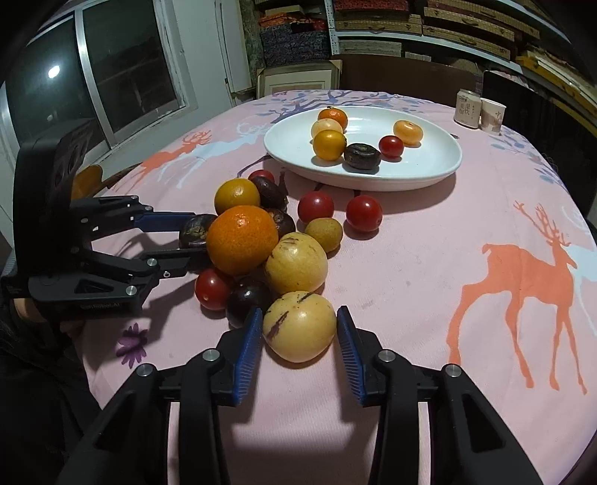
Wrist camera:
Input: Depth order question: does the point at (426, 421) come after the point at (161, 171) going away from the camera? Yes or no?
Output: no
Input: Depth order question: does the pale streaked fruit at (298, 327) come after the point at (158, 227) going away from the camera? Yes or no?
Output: no
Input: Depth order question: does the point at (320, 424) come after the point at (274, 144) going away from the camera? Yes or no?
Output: no
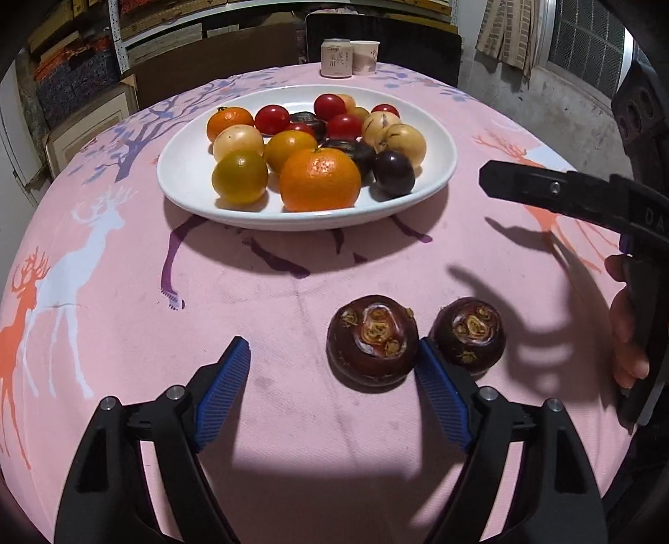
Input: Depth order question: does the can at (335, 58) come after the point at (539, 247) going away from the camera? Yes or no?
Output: yes
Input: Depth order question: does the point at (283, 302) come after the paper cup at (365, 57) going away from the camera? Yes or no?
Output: no
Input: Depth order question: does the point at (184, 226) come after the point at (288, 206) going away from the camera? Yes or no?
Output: yes
